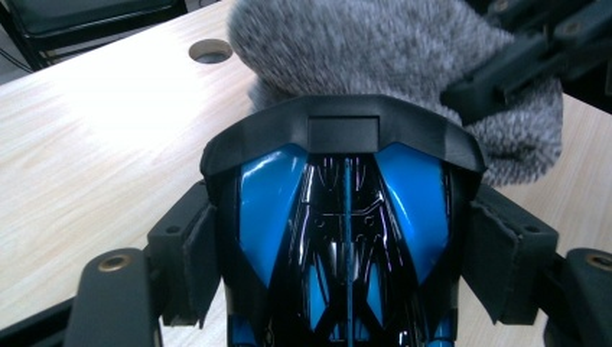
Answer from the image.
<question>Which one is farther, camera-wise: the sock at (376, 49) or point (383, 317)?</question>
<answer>sock at (376, 49)</answer>
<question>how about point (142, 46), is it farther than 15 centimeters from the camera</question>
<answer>Yep</answer>
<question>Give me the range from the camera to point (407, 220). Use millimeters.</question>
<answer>72</answer>
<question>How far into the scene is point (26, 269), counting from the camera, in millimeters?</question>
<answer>204</answer>
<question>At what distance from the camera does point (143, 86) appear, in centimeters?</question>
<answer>31.6</answer>
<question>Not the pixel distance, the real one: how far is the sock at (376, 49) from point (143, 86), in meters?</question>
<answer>0.274</answer>
